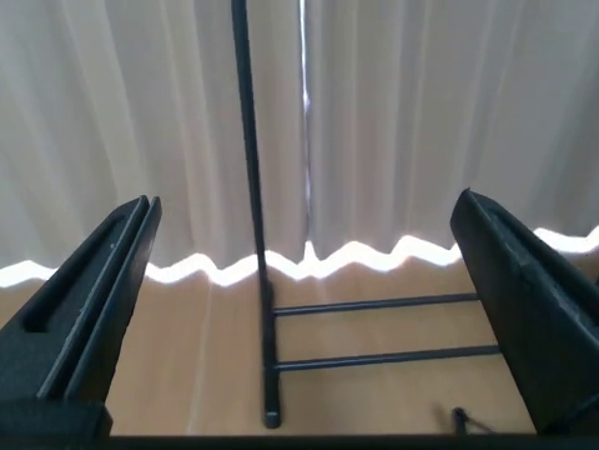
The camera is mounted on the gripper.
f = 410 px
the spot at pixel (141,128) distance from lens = 94.5 cm
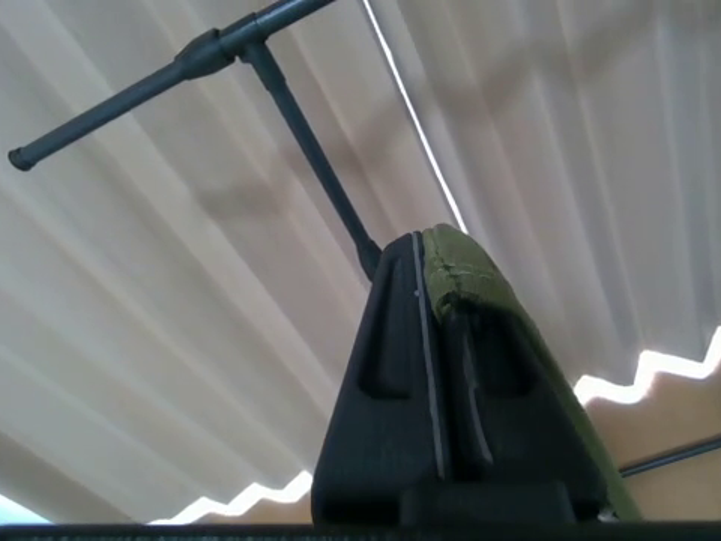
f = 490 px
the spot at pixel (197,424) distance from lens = 125.2 cm
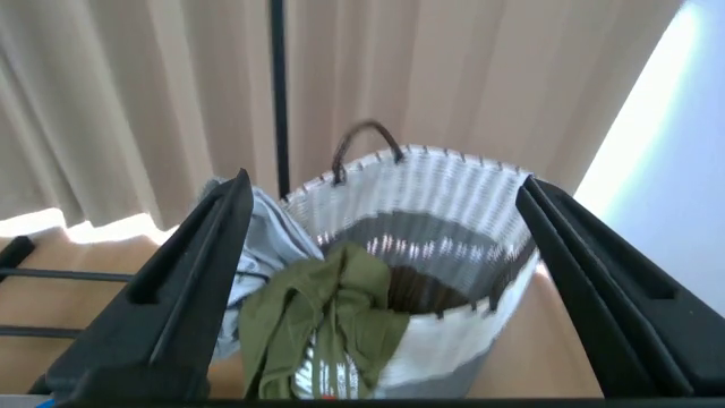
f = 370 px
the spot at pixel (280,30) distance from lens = 59.3 cm
